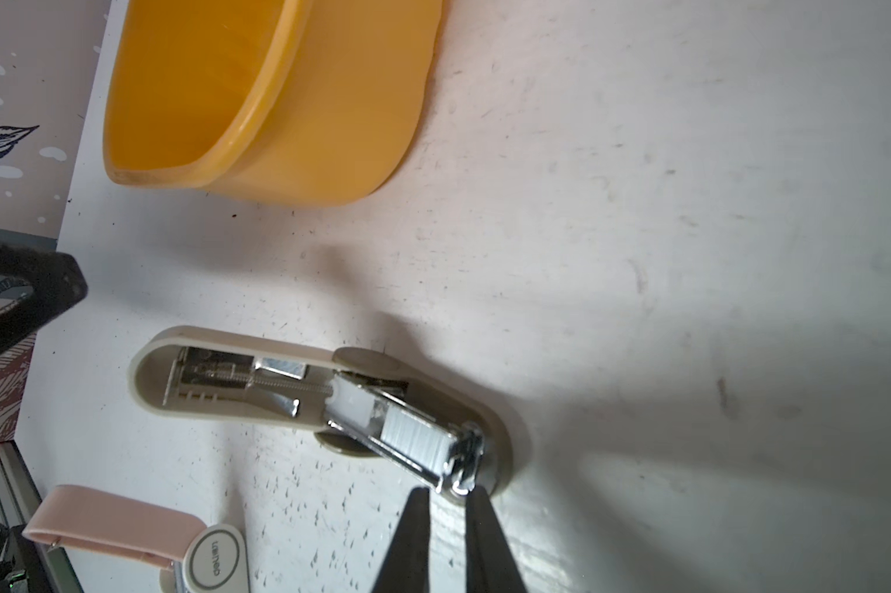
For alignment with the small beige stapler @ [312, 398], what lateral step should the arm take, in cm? My estimate is 4.3 centimeters left.
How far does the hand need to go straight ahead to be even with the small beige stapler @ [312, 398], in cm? Estimated 4.0 centimeters.
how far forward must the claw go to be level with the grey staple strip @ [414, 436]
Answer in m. 0.023 meters forward.
